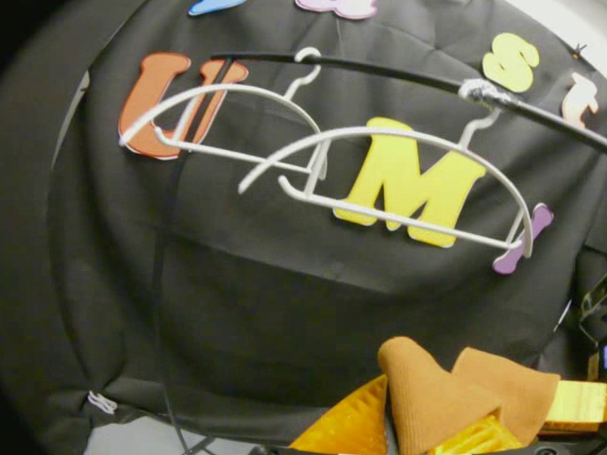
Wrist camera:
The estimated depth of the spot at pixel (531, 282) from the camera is 703 mm.
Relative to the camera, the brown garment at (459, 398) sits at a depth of 84 mm.
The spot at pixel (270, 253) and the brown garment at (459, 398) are 627 mm apart.
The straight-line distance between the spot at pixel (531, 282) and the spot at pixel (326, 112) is 803 mm.
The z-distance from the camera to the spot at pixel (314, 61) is 334 mm.
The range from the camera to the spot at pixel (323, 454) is 63 mm.
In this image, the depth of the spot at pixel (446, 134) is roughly 647 mm.
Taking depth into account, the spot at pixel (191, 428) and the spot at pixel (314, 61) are 1210 mm apart.
